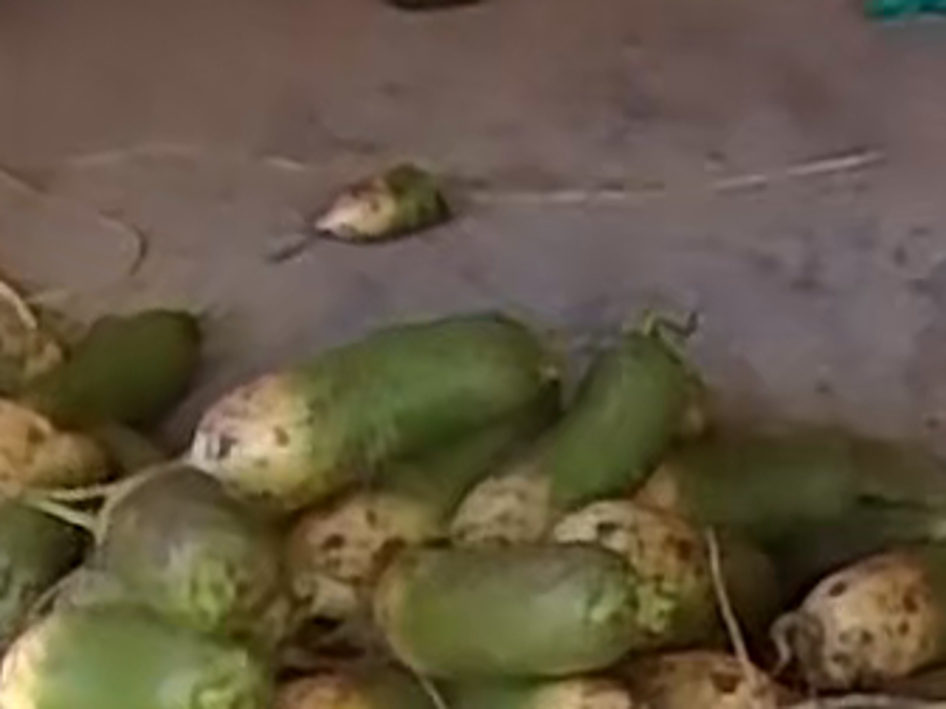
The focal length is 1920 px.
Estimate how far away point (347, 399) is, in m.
0.89
